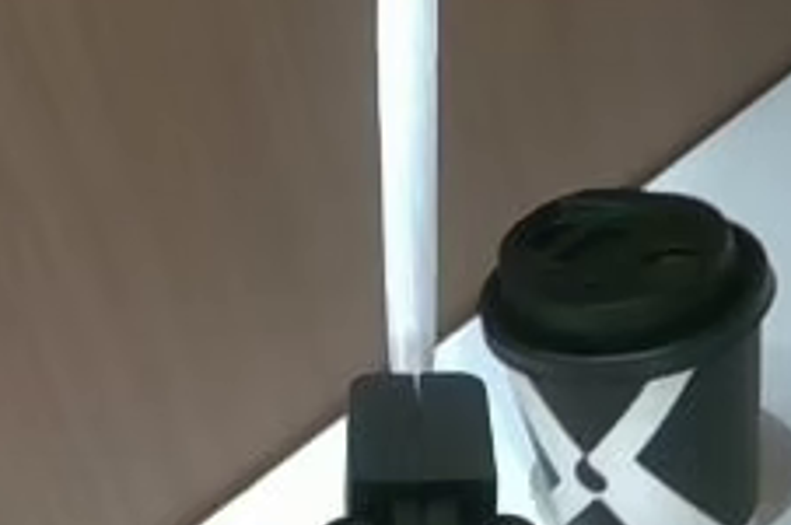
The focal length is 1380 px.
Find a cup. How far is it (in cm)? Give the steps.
Position in the image: (628, 299)
Edges: (510, 373), (758, 392)
Span in pixels = sqrt((758 - 510)^2 + (392 - 373)^2) = 249 px
Real span ≈ 7.6 cm
Distance from the camera = focal length * real span / span in pixels = 1380 * 7.6 / 249 = 42.1 cm
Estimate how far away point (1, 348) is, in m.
0.46
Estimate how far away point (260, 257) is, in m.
0.53
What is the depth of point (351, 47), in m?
0.55
